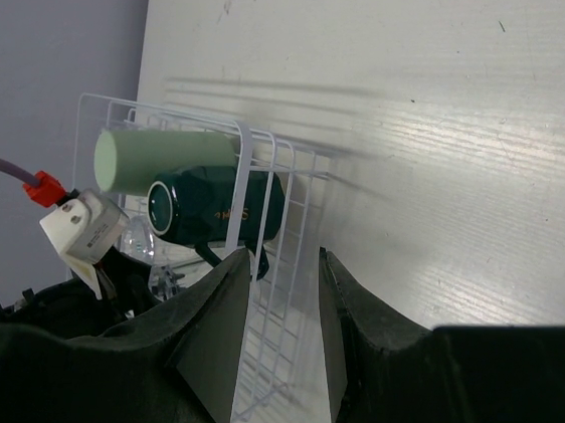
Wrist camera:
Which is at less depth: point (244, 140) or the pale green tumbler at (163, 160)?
Point (244, 140).
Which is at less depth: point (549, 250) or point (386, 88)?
Point (549, 250).
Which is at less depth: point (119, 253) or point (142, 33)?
Point (119, 253).
